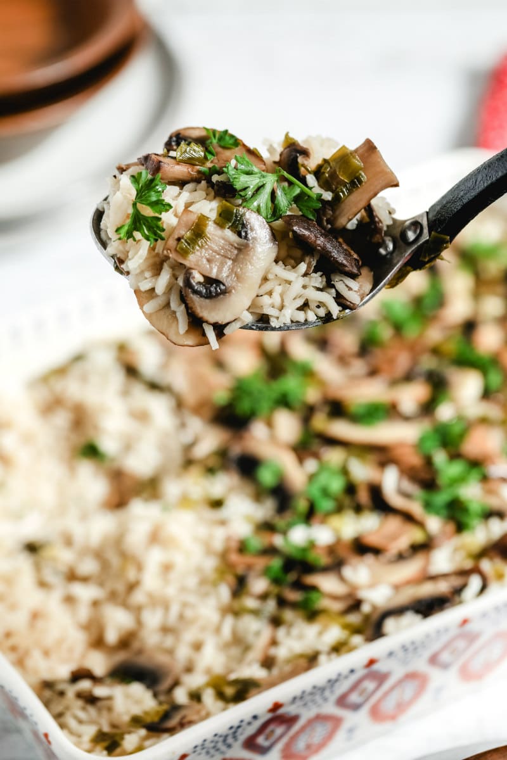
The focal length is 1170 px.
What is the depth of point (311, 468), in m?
0.485
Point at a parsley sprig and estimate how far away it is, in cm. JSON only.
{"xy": [270, 190], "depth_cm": 34.4}
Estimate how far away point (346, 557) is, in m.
0.454
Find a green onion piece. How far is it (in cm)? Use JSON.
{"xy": [341, 172], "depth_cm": 35.0}
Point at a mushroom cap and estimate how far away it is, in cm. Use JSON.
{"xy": [229, 267], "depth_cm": 33.9}
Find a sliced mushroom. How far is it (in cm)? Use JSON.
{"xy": [422, 599], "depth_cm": 42.5}
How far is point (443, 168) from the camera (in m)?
0.536
